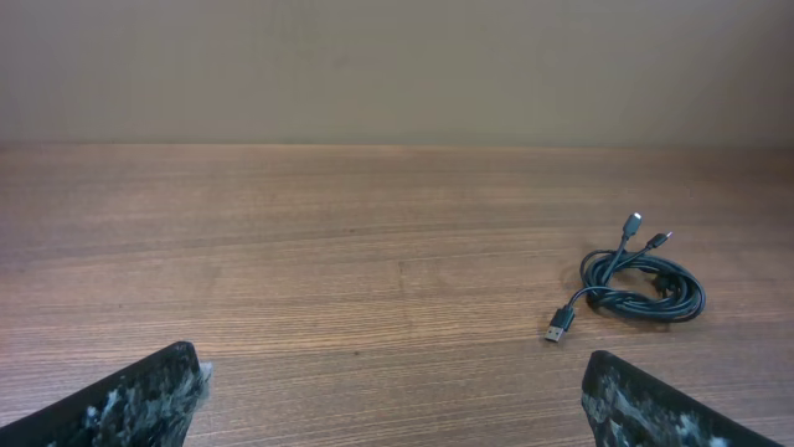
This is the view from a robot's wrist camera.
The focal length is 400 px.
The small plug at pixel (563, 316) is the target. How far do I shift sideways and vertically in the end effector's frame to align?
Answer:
right 0.136 metres; down 0.139 metres
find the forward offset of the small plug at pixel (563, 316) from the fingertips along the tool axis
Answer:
roughly 0.191 metres
